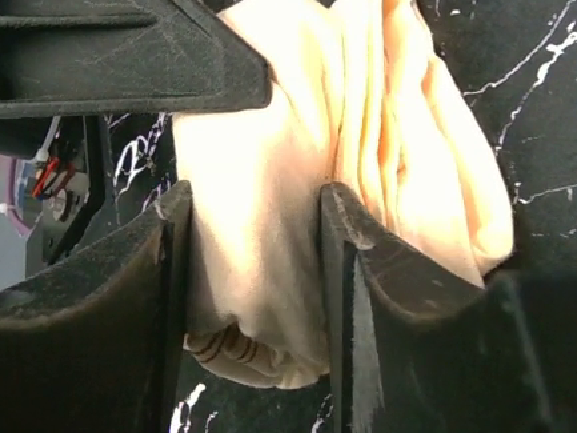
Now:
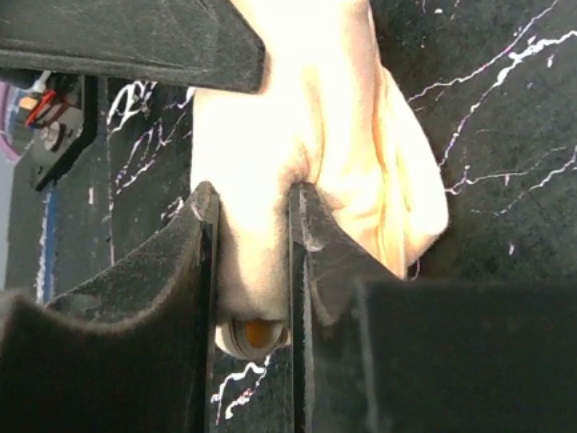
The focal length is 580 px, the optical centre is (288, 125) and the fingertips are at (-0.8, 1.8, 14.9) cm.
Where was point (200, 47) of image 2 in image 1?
[210, 73]
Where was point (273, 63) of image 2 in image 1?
[277, 76]
